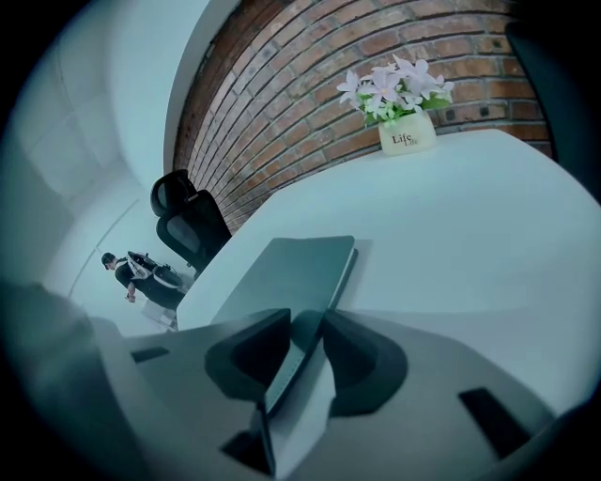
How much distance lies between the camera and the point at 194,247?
60.7cm

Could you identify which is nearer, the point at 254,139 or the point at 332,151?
the point at 332,151

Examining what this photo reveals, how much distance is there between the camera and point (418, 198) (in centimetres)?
14.6

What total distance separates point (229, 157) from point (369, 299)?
2.886 feet

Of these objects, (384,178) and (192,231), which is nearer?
(384,178)

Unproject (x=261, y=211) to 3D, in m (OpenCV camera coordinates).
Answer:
(-0.163, -0.101, 0.512)

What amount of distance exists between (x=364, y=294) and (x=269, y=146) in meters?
0.638

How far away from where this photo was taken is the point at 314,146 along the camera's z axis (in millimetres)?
457

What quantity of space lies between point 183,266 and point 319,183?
335.8 centimetres

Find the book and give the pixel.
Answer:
[292,268]

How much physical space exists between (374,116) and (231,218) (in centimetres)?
129.4

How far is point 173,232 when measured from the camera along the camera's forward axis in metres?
0.499

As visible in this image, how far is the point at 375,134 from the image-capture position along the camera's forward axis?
1.133 feet

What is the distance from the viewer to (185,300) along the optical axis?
32.5 cm

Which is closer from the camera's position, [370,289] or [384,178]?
[370,289]

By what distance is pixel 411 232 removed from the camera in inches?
4.84

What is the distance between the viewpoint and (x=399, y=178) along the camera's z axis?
19.7 cm

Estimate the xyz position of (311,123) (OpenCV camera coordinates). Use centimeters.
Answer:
(2.1, -38.8, 39.7)
